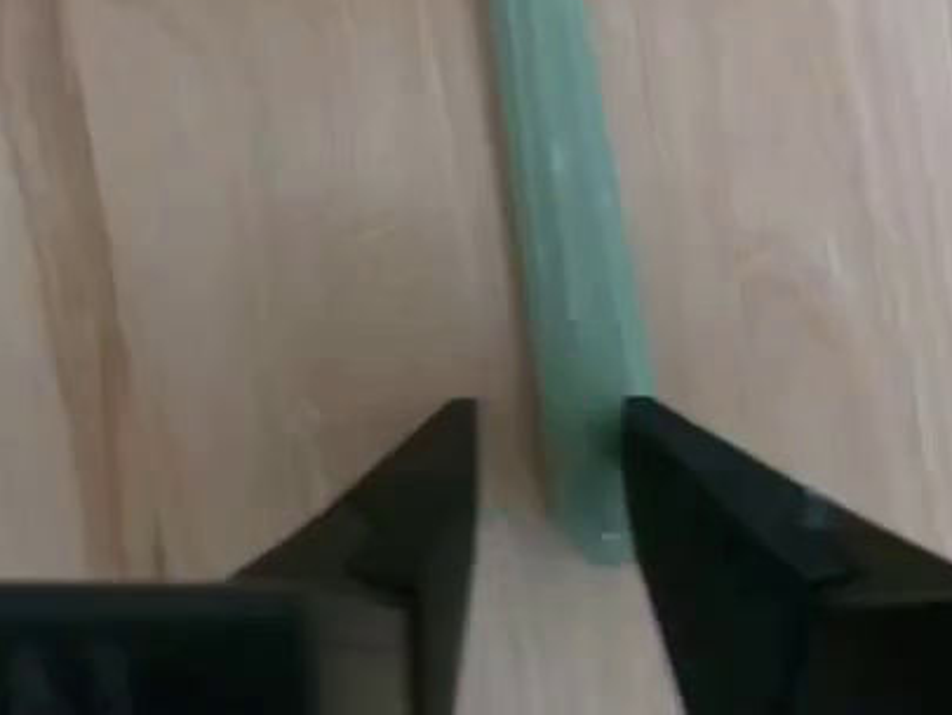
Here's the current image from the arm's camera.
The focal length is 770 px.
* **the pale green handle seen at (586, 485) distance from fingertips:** 1.4cm.
